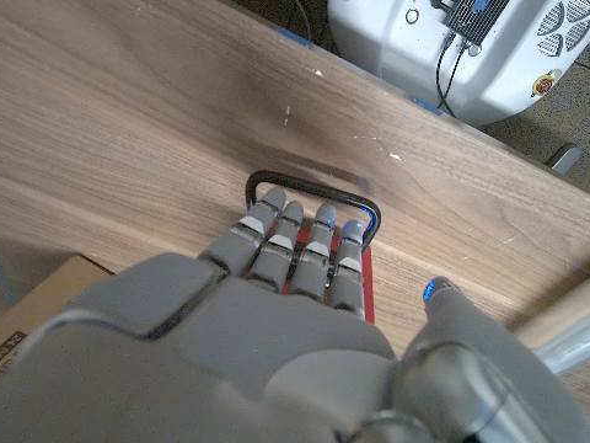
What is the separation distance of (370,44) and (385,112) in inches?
22.11

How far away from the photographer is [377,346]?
2.74 inches

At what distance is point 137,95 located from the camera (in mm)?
220

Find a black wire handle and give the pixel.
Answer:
(311,197)

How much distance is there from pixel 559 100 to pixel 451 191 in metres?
1.049

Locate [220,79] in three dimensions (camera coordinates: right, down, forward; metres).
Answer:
(-0.050, -0.091, 0.199)

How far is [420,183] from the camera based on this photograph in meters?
0.206

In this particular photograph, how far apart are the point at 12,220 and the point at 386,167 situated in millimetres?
406

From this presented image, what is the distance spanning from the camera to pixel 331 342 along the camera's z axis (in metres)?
0.068

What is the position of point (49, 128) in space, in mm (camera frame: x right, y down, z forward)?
(-205, -72, 255)

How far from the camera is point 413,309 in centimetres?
28.4

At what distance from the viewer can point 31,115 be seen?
0.252 meters

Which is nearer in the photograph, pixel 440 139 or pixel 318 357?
pixel 318 357

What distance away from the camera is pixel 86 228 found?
31.9 centimetres

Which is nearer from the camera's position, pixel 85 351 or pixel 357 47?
pixel 85 351

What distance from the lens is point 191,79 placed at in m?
0.204

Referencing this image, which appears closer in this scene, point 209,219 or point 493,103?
point 209,219

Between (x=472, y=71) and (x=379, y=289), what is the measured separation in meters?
0.607
